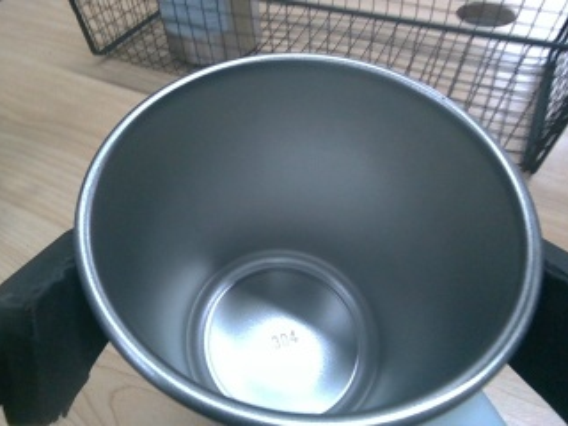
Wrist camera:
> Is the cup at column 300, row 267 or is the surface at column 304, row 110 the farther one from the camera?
cup at column 300, row 267
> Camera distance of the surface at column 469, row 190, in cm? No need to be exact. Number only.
9
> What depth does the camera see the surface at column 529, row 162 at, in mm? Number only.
238
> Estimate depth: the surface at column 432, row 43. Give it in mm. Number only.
341
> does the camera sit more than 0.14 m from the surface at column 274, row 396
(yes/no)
no
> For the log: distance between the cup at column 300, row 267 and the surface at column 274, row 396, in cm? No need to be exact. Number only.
4
